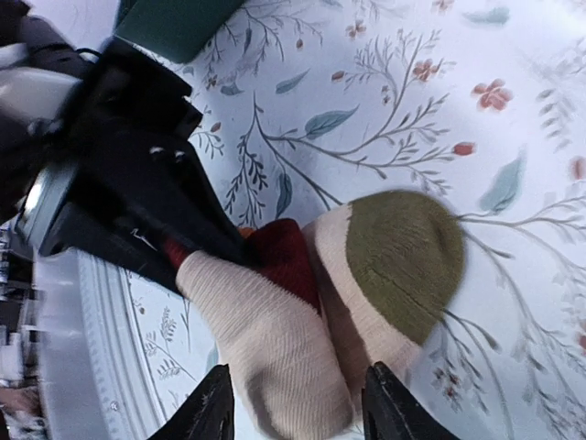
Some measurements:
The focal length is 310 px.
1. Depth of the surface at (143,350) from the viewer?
21.6cm.
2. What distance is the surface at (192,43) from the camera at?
26.2cm.
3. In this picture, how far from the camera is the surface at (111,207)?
11.2cm.
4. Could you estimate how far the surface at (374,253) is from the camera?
10.8cm.
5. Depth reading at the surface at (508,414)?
7.9cm.
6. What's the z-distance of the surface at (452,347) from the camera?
9.9cm.
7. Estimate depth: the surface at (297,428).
8.4cm.
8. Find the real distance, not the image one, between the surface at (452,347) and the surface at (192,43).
31.6cm.
